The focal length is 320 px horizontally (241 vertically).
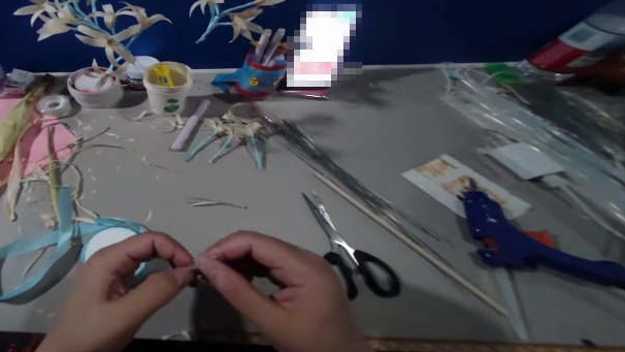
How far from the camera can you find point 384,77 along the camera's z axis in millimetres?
665

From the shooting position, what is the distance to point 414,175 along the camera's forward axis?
0.555 metres

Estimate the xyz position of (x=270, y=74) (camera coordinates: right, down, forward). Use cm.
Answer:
(-4.2, -18.9, 48.5)

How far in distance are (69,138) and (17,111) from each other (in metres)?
0.106

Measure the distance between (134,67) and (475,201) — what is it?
0.500 meters

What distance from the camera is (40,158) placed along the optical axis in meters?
0.360

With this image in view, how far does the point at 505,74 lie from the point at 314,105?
329 mm

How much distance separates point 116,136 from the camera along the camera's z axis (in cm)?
42.3

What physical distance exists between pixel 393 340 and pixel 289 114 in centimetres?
35.0

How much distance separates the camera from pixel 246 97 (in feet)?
1.784

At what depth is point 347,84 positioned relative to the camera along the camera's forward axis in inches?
24.76

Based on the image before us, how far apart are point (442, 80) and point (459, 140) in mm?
162

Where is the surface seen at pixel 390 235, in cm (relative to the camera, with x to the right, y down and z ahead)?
(7.4, 8.3, 49.3)

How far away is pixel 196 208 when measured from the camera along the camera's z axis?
416 mm

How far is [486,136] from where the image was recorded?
633 millimetres

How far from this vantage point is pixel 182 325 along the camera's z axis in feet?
1.174

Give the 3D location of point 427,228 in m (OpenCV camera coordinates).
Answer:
(0.113, 0.072, 0.517)
